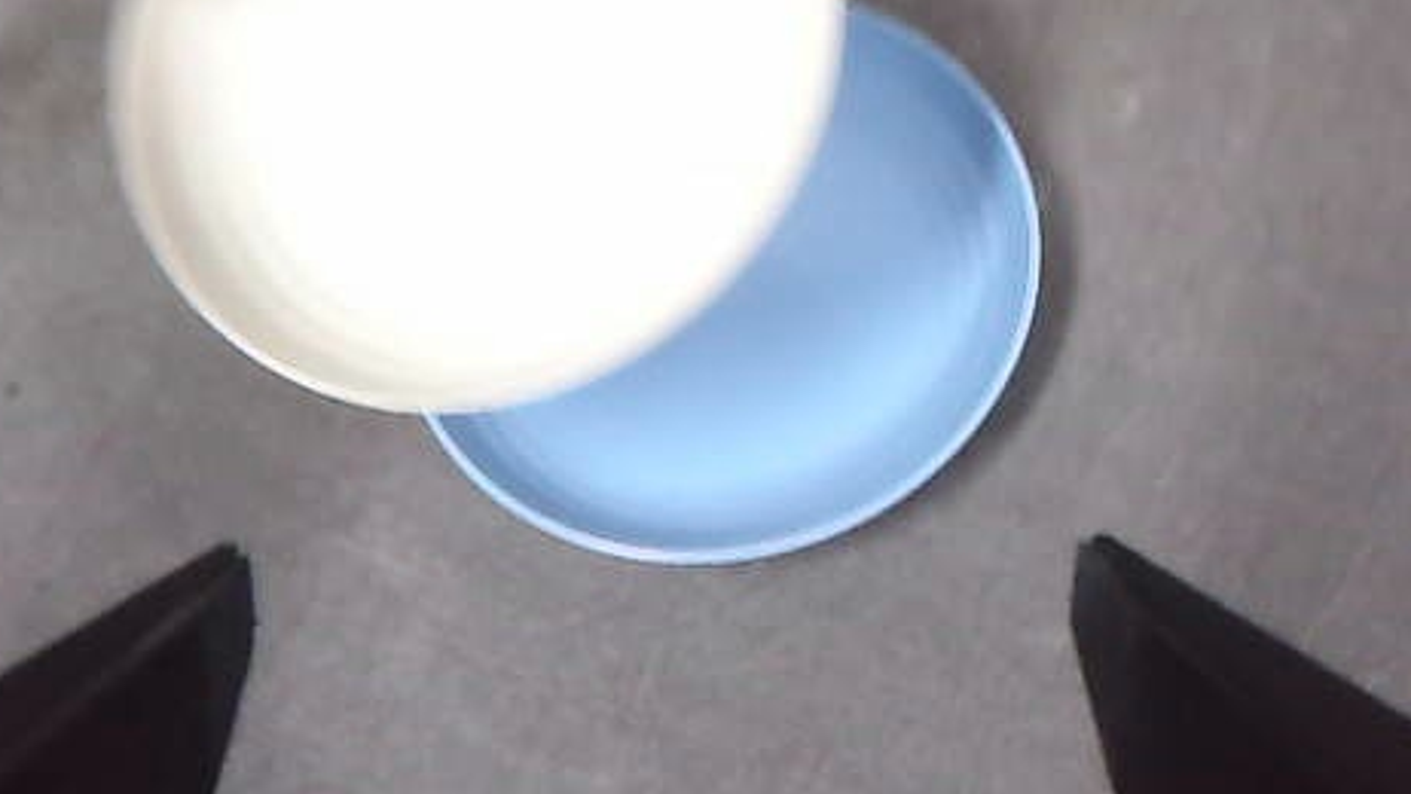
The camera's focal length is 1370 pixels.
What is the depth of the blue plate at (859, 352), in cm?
41.2
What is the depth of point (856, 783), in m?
0.36
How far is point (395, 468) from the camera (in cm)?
43.2
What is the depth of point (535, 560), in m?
0.41
